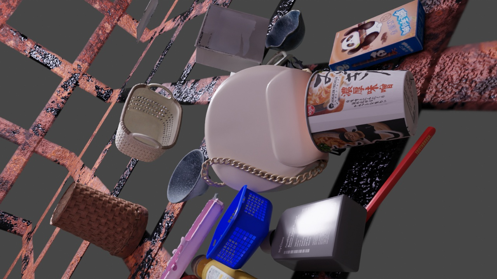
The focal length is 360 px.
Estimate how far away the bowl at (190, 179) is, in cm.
82.8
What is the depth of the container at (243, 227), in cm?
55.3
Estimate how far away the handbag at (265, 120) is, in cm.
60.3
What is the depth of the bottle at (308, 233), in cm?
49.5
